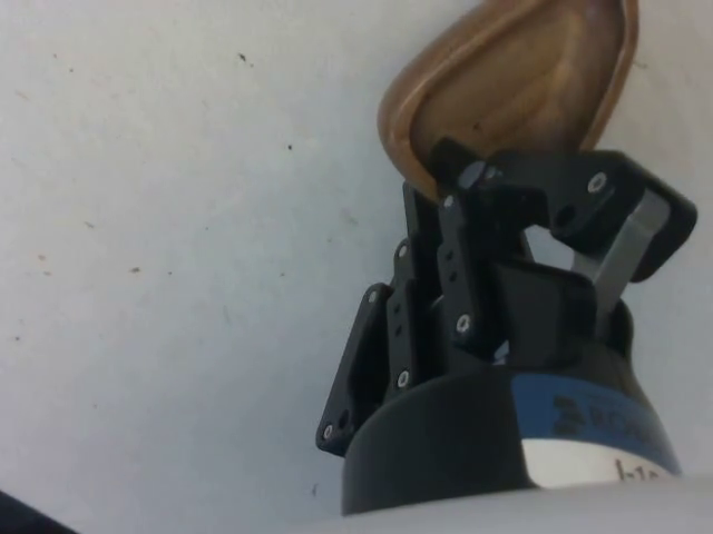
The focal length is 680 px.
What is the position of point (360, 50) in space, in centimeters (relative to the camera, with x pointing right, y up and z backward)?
(0.1, 8.8, -26.2)

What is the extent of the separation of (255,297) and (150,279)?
0.06m

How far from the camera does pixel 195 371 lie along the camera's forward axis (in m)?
0.41

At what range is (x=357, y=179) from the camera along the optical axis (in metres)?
0.30

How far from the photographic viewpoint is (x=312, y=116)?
0.28 meters

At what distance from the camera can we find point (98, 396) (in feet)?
1.44

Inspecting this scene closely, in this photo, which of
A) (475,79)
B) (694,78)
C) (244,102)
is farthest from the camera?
(244,102)

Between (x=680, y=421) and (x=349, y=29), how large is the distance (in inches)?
11.08

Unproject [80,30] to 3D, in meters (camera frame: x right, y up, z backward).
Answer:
(-0.110, 0.099, -0.271)

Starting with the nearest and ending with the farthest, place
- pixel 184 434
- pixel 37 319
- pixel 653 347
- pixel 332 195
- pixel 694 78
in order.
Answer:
pixel 694 78 → pixel 332 195 → pixel 653 347 → pixel 37 319 → pixel 184 434

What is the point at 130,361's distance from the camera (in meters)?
0.41

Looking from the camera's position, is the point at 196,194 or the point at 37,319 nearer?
the point at 196,194

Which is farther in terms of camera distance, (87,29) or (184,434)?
(184,434)

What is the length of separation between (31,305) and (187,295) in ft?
0.31

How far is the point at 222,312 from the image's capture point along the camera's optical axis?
370mm

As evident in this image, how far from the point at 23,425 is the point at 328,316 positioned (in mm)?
254

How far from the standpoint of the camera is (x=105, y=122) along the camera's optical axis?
0.30 meters

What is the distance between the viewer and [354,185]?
304 millimetres

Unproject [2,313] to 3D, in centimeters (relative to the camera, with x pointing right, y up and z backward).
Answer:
(-20.5, -2.0, -39.4)

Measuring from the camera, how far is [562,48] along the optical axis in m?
0.22

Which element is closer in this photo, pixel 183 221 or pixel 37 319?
pixel 183 221

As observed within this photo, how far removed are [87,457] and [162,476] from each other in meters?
0.05

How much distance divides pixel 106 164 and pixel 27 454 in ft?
0.94
